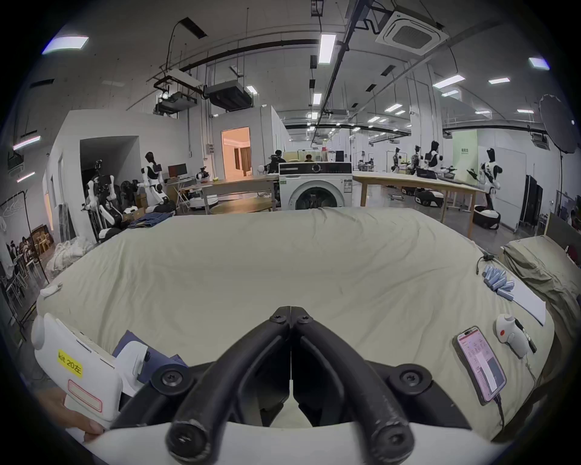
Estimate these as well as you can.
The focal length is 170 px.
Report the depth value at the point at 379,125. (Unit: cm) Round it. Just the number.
642

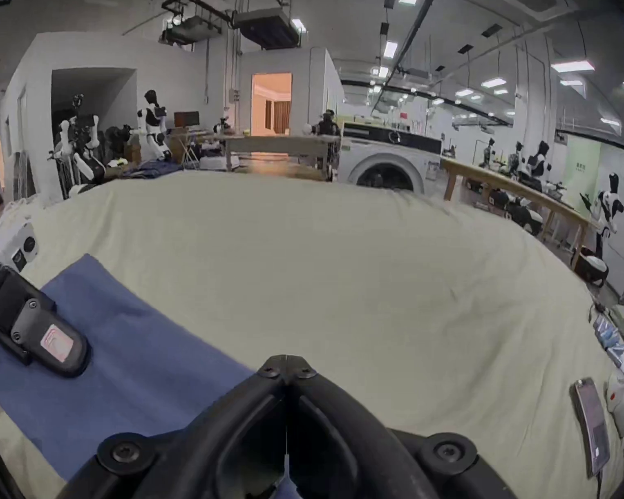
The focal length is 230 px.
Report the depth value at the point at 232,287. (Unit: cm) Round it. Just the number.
30

